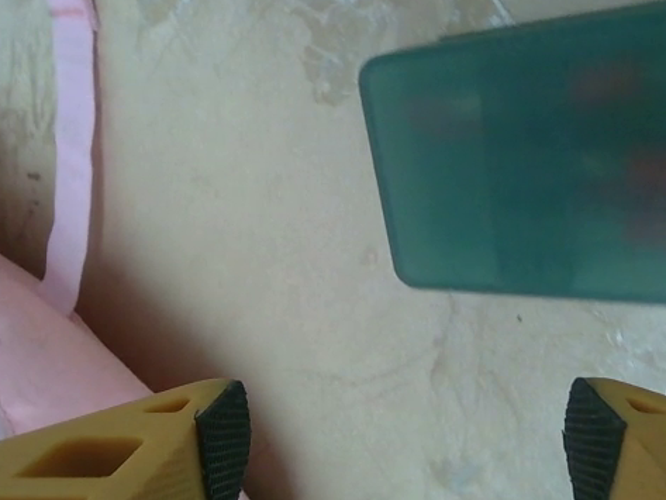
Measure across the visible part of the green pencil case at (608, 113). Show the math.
Real size ≈ 7.2 cm
Edge pixels: (608, 11), (608, 299)
Apparent size = 299 - 11 = 288 px
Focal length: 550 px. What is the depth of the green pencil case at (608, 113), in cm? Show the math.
Distance = focal length × real size / apparent size = 550 × 7.2 / 288 = 13.8 cm
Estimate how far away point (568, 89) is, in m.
0.131
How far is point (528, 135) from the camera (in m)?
0.140
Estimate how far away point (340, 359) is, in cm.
22.5
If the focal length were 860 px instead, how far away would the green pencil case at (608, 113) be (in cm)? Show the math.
Distance = focal length × real size / apparent size = 860 × 7.2 / 288 = 21.5 cm
